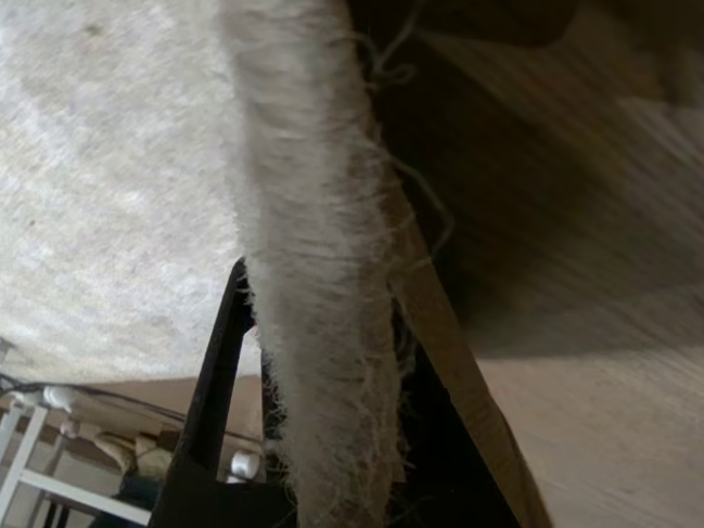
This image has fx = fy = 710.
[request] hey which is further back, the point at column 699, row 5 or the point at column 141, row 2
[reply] The point at column 141, row 2
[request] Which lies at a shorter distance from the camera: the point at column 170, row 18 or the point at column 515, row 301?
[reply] The point at column 170, row 18
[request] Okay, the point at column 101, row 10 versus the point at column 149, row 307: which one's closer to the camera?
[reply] The point at column 101, row 10
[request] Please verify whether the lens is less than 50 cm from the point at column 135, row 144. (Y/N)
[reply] Y
